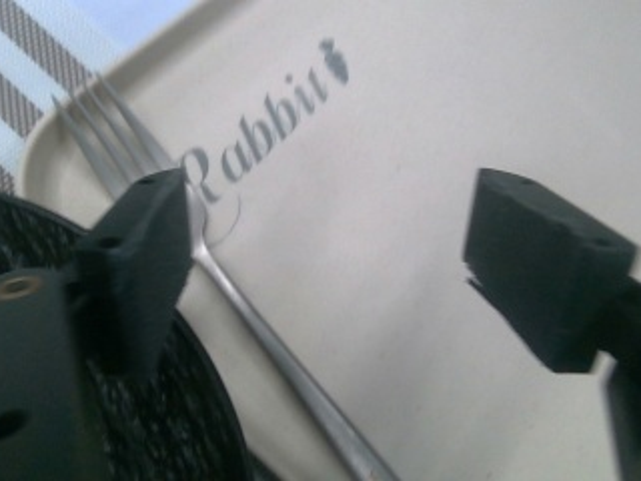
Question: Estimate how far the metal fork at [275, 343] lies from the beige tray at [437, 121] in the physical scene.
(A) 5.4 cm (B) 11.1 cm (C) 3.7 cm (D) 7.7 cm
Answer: (B) 11.1 cm

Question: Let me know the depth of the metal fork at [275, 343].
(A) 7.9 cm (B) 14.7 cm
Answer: (B) 14.7 cm

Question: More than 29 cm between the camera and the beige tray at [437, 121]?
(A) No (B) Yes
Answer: (A) No

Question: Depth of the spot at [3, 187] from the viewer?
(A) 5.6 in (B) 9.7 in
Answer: (A) 5.6 in

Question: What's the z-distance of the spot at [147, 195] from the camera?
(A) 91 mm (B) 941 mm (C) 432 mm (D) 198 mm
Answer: (A) 91 mm

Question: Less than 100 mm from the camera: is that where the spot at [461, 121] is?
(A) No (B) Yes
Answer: (A) No

